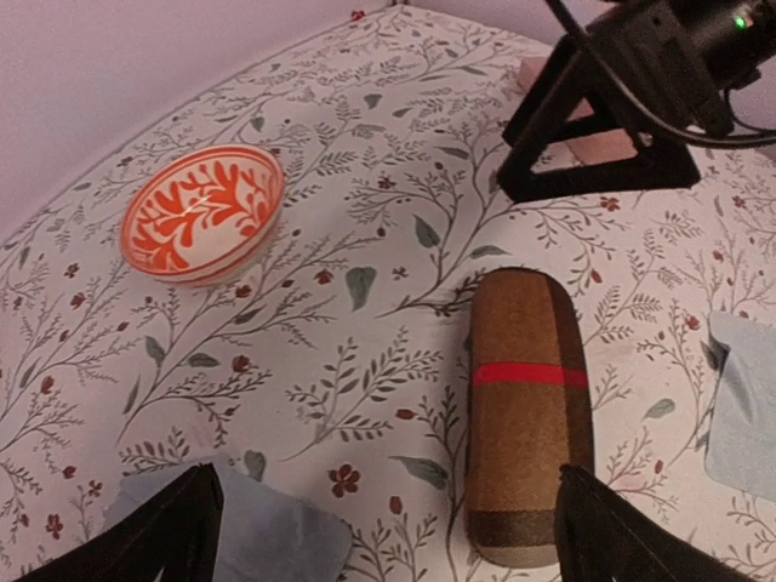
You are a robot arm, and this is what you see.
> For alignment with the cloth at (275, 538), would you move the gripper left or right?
left
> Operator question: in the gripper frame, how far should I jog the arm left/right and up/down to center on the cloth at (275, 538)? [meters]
0.056 to the left, 0.106 down
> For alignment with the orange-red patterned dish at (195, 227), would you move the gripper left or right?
left
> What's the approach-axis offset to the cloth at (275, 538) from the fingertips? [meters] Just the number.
0.043
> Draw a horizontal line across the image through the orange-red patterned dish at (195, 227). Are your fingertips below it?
yes
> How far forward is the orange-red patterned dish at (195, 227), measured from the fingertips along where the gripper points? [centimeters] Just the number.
20.8
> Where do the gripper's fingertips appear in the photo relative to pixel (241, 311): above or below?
below
